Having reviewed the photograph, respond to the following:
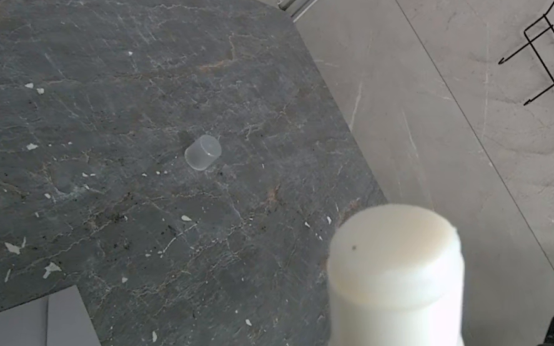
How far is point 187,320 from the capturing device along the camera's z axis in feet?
1.237

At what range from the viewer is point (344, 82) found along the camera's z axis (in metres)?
0.808

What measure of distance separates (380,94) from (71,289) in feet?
1.887

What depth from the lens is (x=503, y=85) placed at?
0.617 metres

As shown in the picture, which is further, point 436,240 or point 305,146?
point 305,146

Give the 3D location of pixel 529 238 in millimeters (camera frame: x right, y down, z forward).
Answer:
(411, 103, 612)

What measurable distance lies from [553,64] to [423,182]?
289mm

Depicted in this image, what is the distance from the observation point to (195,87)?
52.6 cm

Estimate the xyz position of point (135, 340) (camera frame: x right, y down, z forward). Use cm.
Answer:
(-9.2, 10.9, 34.5)

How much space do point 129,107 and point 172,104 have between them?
49mm

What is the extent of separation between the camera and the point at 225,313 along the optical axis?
1.317 feet

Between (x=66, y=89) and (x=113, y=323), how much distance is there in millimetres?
189

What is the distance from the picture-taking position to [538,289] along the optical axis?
0.611 m

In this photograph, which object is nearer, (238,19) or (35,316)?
(35,316)

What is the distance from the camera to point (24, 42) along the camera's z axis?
412 mm

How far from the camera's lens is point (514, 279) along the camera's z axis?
2.081 ft

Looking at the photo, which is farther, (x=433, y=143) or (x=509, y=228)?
(x=433, y=143)

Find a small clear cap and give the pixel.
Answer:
[202,152]
